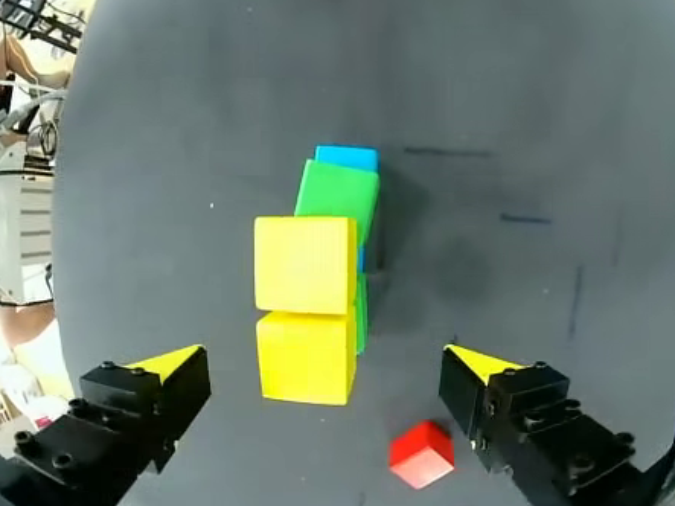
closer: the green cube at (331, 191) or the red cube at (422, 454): green cube
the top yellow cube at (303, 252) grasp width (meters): 0.03
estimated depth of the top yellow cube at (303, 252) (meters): 0.10
